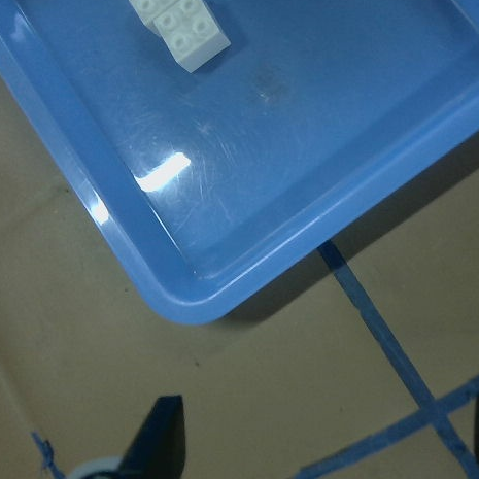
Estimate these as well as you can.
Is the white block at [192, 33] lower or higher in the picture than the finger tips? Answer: In the picture, the white block at [192, 33] appears higher than the finger tips.
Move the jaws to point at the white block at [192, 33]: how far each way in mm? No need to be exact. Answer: 72 millimeters left and 161 millimeters up, then it's aligned.
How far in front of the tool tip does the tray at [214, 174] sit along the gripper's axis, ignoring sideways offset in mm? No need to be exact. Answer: Around 151 millimeters to go.
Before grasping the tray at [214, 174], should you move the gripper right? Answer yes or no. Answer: No
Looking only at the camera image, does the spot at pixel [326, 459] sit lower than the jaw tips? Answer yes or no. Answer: Yes.
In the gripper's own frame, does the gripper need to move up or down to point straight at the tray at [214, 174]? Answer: In the end effector's frame, pointing straight at the tray at [214, 174] requires the gripper to move up.
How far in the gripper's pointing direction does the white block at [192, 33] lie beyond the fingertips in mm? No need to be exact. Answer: Looks like 144 millimeters.
